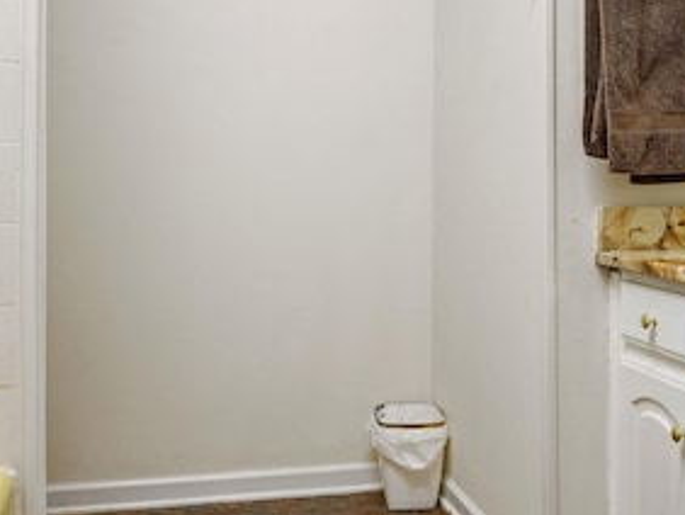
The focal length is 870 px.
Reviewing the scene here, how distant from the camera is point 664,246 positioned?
6.40 ft

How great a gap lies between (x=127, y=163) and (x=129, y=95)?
20 cm

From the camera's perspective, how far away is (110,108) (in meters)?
2.57

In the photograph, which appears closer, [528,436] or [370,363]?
[528,436]

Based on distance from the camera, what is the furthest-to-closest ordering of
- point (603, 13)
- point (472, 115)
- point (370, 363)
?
point (370, 363)
point (472, 115)
point (603, 13)

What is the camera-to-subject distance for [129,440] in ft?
8.87

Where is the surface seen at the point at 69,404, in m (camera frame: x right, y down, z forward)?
(-0.79, 0.41, 2.66)

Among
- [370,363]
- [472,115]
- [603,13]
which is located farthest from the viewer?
[370,363]

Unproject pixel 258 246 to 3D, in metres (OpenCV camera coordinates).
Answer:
(-0.26, -0.04, 2.71)

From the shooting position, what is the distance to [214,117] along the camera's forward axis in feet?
8.63

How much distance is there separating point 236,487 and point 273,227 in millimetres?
782

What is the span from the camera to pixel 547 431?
1.99m

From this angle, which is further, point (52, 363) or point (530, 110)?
point (52, 363)

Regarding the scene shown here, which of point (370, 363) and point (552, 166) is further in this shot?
point (370, 363)

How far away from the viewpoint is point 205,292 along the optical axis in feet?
8.87

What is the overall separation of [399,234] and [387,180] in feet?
0.58

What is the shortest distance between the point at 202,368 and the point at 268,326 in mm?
229

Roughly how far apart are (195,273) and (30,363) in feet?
2.96

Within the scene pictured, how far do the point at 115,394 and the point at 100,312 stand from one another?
0.25 meters

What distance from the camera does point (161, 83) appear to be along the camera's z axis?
2.59 meters

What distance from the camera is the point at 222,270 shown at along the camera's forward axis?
2.70 metres

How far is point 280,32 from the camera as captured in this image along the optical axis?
263 cm

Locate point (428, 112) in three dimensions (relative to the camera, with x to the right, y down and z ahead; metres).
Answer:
(0.28, -0.47, 2.75)
